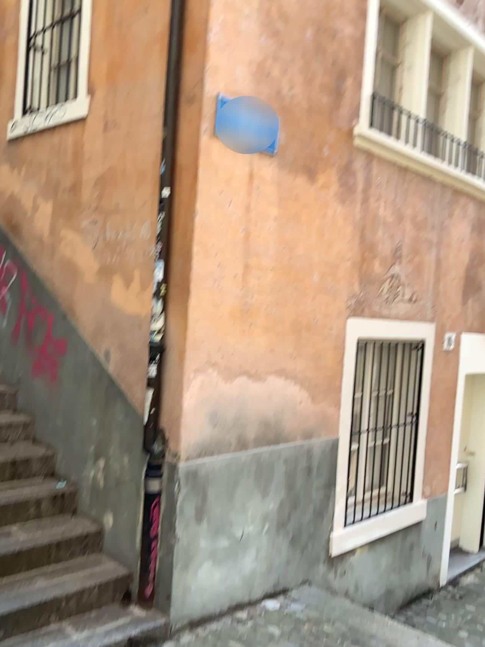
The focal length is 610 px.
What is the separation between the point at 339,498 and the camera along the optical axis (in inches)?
176

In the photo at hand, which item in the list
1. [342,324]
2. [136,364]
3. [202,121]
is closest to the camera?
[202,121]

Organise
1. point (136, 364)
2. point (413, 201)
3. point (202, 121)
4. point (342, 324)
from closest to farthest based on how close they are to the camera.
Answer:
point (202, 121)
point (136, 364)
point (342, 324)
point (413, 201)

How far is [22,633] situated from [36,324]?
6.91ft

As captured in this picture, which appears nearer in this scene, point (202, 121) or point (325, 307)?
point (202, 121)

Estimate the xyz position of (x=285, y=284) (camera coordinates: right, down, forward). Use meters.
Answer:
(0.27, -0.25, 3.90)

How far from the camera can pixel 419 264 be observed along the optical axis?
16.4ft

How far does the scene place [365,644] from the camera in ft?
11.2

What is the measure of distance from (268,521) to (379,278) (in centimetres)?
201

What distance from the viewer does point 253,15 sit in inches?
140

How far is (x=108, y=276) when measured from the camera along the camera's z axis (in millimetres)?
3814

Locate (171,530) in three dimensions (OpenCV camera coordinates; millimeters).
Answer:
(-395, 1144, 3341)

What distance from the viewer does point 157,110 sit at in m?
3.62

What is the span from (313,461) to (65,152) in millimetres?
2740

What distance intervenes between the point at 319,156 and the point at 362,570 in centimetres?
322

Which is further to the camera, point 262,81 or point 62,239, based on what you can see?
point 62,239

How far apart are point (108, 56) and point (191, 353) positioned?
6.67ft

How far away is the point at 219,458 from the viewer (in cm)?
359

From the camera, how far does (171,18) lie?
3.46 m

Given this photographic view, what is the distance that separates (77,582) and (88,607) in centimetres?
18

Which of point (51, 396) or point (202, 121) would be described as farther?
point (51, 396)

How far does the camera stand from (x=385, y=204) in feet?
15.3

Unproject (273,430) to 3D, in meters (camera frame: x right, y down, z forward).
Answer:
(0.20, 0.70, 3.94)
